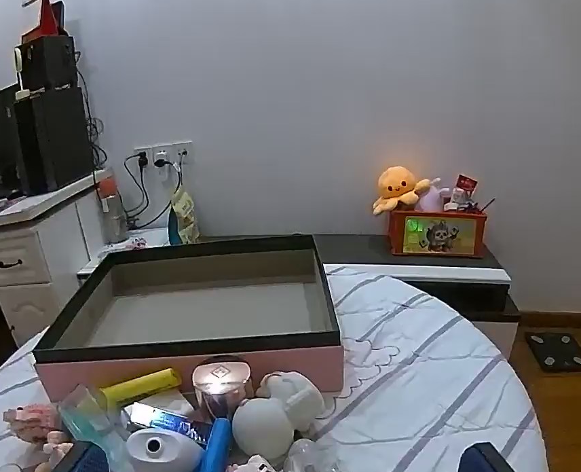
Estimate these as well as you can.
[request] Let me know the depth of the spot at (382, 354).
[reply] Roughly 382 mm
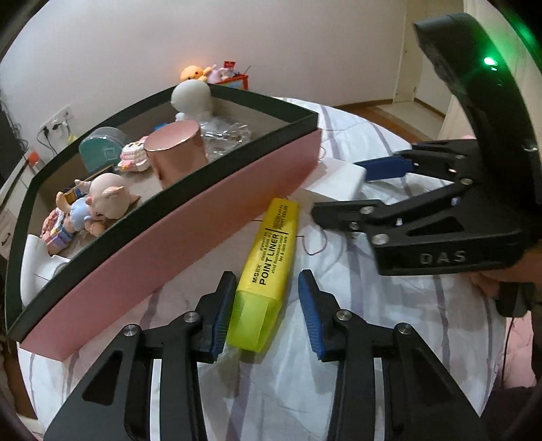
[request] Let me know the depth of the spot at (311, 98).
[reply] Roughly 1604 mm
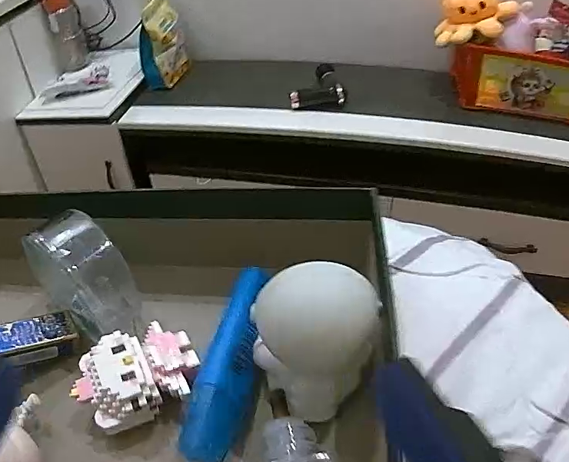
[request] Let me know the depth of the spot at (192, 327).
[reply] Roughly 237 mm
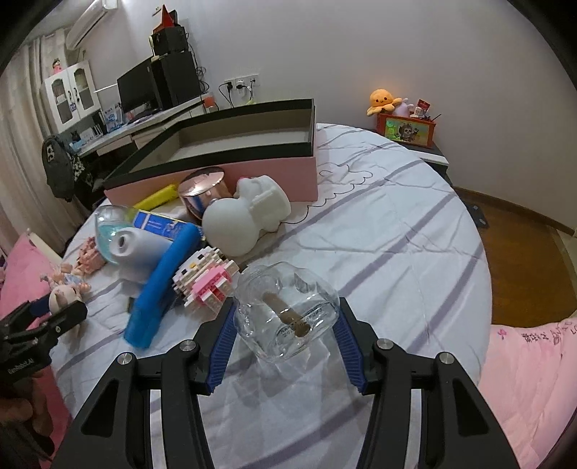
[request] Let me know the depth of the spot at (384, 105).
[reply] Roughly 895 mm
